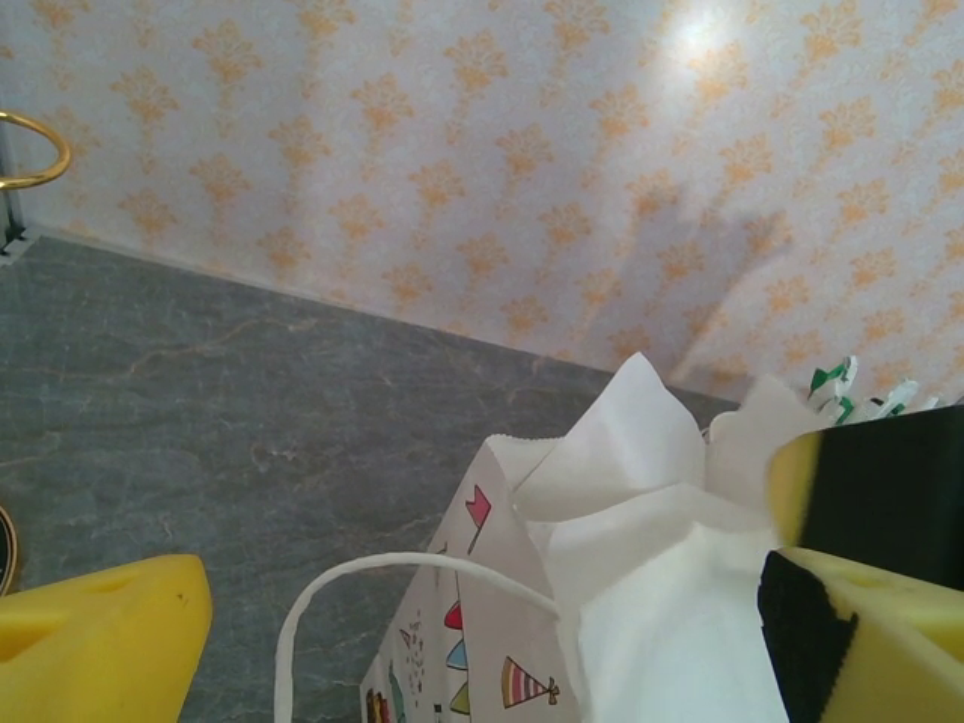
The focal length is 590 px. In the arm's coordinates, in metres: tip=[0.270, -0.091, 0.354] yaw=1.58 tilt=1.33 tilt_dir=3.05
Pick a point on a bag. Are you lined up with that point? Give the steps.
Bag: at (600, 550)
Where the gripper would land, going straight down: below the picture
Offset right in the picture ≈ 0.066 m
Offset up in the picture ≈ 0.058 m
Picture right, in the arm's axes = (cos(yaw), sin(yaw)) = (cos(1.58), sin(1.58)) = (-0.009, 1.000)
Picture up, in the arm's axes = (-sin(yaw), cos(yaw)) = (-1.000, -0.009)
Move = offset right × picture right + offset up × picture up = 0.066 × (-0.009, 1.000) + 0.058 × (-1.000, -0.009) = (-0.059, 0.065) m
Target = tip + move = (0.270, -0.091) + (-0.059, 0.065) = (0.211, -0.026) m
Length of the move = √((-0.059)² + 0.065²) = 0.088 m
Lined up (within 0.02 m)? 0.088 ≥ 0.02, so no
